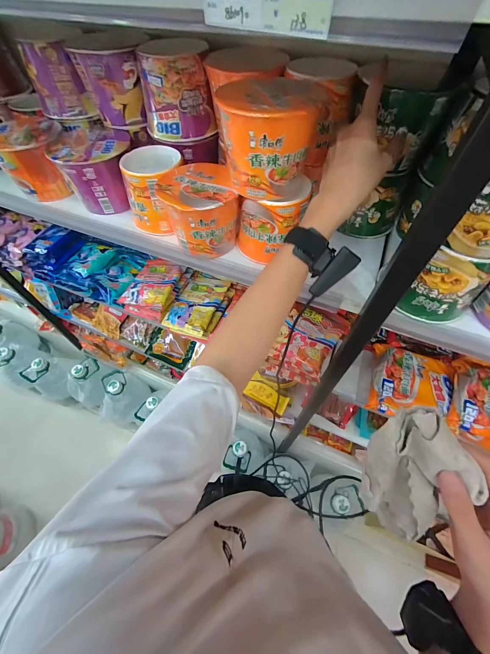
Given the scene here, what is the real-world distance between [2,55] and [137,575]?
95.7 cm

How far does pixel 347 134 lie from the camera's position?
1.038 ft

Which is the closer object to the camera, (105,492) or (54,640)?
(54,640)

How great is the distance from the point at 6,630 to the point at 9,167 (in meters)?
0.664

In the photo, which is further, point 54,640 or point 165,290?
point 165,290

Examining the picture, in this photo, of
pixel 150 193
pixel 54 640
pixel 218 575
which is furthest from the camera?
pixel 150 193

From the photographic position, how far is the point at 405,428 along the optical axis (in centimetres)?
24.9

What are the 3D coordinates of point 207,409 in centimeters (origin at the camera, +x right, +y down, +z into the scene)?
(-3.6, 7.8, 25.0)

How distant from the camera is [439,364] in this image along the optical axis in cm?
58.1

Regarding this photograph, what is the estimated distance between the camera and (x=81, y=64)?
44.3 cm

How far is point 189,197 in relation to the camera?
381 millimetres

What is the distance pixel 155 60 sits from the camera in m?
0.404

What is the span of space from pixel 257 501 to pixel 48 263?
785 mm

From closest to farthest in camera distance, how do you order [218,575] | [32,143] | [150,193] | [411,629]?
1. [218,575]
2. [411,629]
3. [150,193]
4. [32,143]

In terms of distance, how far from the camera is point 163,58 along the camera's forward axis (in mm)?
401

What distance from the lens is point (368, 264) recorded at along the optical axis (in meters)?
0.441

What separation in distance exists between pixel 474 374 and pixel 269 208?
0.521 m

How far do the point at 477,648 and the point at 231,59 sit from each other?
0.836 meters

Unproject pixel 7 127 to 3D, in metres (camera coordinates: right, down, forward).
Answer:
(-0.453, -0.381, 0.503)

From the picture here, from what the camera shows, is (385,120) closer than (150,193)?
Yes

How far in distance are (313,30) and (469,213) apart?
0.224 meters

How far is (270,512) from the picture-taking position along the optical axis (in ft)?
1.332

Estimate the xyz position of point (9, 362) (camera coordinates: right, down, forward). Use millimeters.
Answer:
(-1206, 181, 1350)
